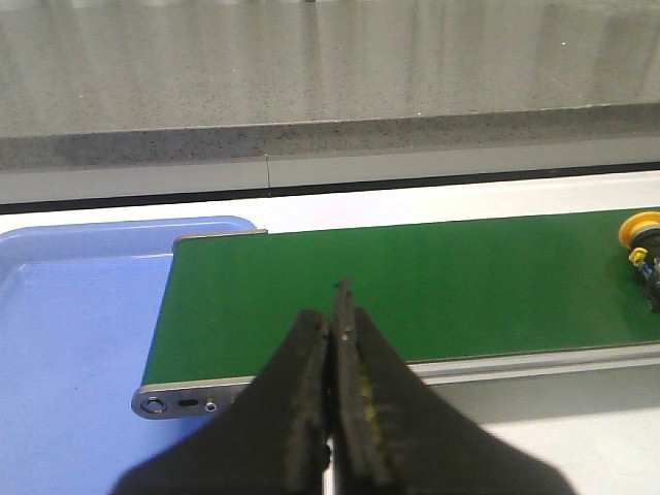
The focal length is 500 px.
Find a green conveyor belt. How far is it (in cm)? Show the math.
Position in the image: (521, 284)
Edges: (161, 312), (631, 273)
Size in the image = sqrt((631 - 161)^2 + (312 - 273)^2) = 472 px
True size: about 34.7 cm
Depth = focal length * true size / size in the image = 500 * 34.7 / 472 = 36.8 cm
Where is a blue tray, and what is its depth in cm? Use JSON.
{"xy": [84, 286], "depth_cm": 47.8}
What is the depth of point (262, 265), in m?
0.400
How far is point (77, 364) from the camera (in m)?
0.401
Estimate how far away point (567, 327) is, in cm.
34.2
